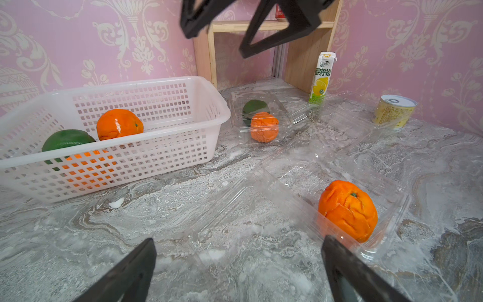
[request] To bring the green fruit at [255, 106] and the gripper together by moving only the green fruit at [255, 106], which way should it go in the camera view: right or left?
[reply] left
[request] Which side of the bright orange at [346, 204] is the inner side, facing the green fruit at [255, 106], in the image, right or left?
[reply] left
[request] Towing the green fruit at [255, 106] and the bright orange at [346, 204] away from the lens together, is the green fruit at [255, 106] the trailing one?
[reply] no
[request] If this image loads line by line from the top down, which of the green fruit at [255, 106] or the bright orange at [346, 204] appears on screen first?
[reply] the green fruit
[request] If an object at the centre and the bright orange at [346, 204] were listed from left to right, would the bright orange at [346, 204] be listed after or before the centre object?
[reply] after
